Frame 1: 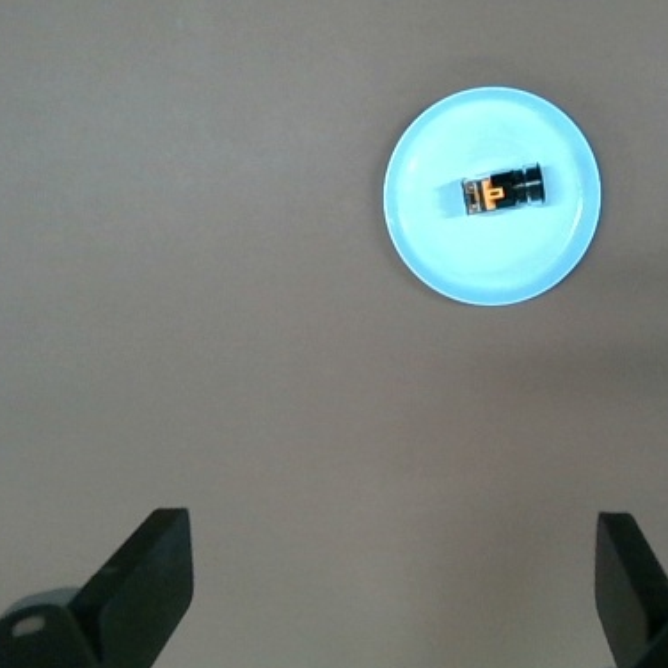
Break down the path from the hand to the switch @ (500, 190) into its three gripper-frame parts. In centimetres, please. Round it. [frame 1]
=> 6 right; 11 up; 42 forward
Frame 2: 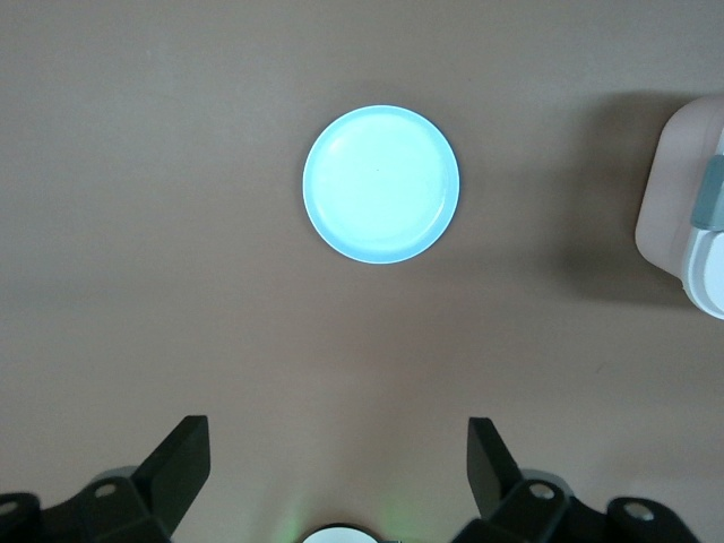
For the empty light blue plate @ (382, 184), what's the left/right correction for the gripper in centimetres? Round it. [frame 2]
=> 3 right
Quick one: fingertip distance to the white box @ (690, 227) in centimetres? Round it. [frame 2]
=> 42
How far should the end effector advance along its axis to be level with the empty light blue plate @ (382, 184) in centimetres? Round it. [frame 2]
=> 38
